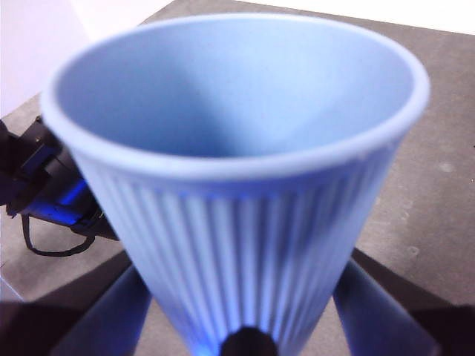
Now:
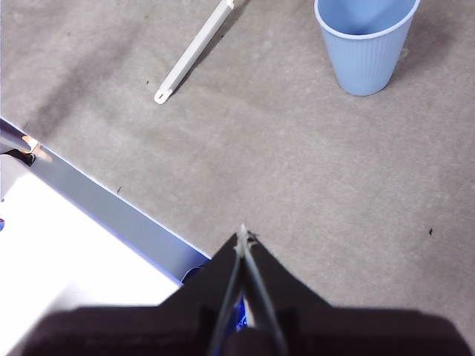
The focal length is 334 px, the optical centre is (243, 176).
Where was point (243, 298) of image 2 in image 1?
on the gripper
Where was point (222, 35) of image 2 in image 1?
hidden
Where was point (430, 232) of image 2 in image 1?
out of view
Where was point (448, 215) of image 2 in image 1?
out of view
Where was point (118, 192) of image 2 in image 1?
out of view
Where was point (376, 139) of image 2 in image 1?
hidden
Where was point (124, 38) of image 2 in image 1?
hidden
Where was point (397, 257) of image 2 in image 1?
out of view
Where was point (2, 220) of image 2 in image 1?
out of view
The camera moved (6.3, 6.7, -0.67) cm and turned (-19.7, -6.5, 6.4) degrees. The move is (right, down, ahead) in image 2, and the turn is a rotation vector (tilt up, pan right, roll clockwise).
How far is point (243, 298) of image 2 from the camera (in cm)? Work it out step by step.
Match in image 1: it moves with the camera, so can't triangulate
Depth ~ 12.0 cm
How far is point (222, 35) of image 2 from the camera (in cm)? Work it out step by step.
Match in image 1: hidden, so can't triangulate
Depth ~ 45.5 cm
